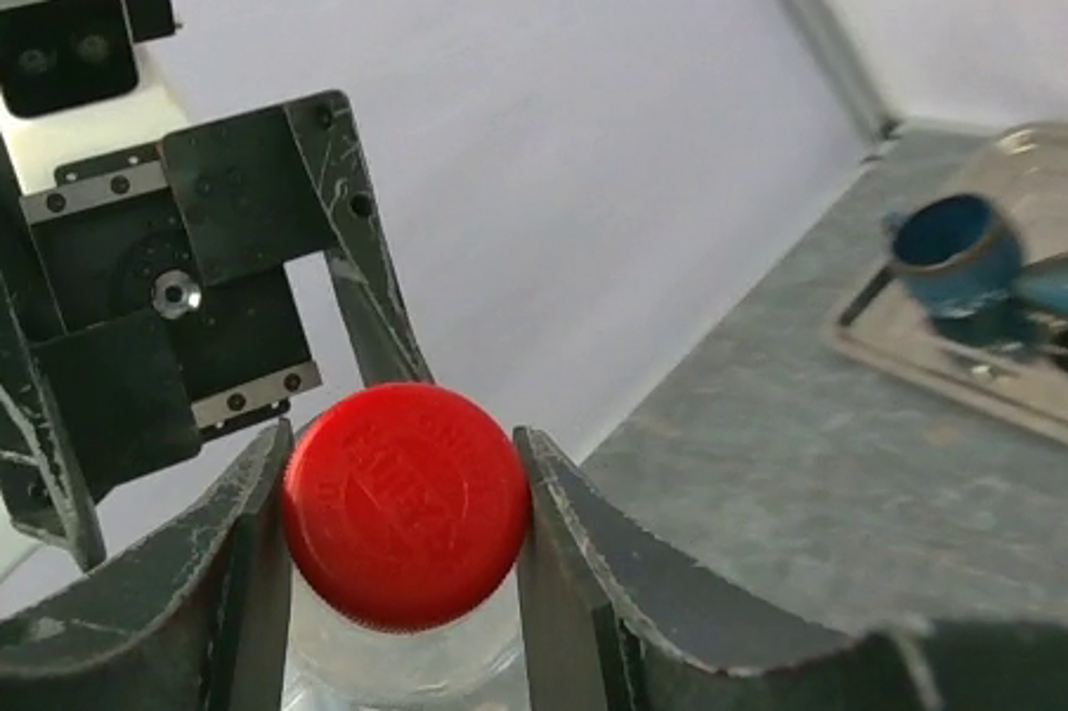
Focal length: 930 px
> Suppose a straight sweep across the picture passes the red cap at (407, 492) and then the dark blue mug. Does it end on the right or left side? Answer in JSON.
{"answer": "right"}
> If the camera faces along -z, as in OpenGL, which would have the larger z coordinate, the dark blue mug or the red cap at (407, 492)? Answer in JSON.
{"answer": "the red cap"}
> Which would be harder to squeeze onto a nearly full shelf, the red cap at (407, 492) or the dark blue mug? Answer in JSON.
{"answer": "the dark blue mug"}
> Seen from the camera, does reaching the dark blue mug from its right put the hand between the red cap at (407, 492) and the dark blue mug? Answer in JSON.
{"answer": "no"}
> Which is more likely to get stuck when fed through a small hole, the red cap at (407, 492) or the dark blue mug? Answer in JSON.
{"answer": "the dark blue mug"}
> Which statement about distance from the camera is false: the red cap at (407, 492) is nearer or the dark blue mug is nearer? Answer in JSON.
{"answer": "the dark blue mug is nearer"}
